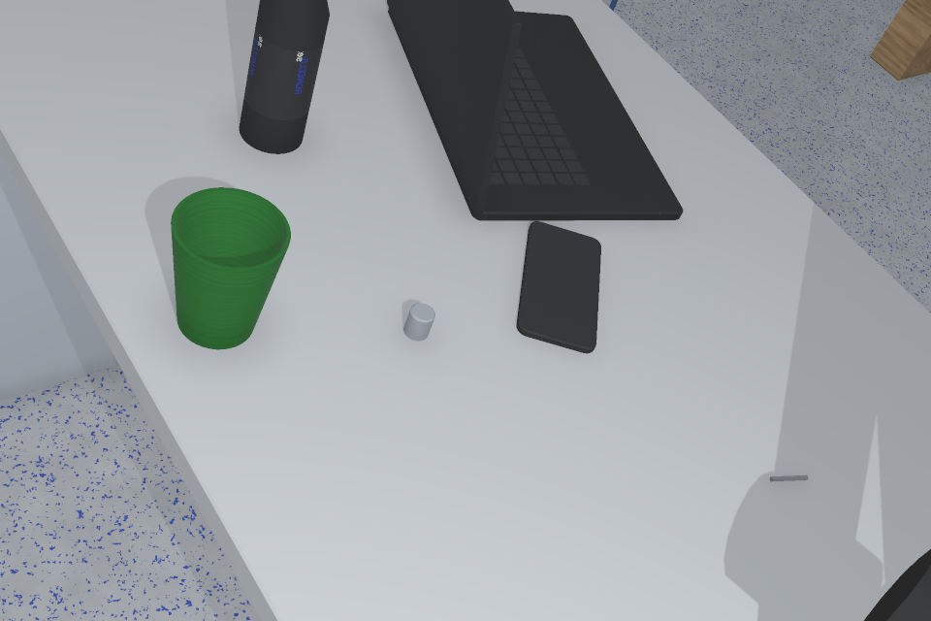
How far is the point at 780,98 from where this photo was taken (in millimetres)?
2715

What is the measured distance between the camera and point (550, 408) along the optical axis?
0.898m

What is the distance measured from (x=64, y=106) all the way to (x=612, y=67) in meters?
0.620

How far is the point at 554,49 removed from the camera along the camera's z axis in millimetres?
1252

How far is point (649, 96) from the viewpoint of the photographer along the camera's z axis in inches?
49.72

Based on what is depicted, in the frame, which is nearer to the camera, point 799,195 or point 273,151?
point 273,151

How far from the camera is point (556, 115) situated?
1.163 meters

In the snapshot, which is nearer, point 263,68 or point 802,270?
point 263,68

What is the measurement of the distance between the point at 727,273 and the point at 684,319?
0.318 ft

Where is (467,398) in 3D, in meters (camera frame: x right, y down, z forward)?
(0.002, 0.071, 0.881)

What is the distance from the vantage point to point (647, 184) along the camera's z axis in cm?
112.4

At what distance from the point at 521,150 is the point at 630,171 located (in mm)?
120

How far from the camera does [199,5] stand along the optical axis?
3.740 feet

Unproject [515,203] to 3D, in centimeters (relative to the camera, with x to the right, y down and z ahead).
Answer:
(4.8, -10.2, 104.5)

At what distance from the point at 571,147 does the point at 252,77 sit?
34.2 cm

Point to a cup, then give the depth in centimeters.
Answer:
[227,241], 84.7 centimeters

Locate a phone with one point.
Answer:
(560, 287)

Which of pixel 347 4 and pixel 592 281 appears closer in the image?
pixel 592 281

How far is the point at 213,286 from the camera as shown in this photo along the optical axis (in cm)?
78.0
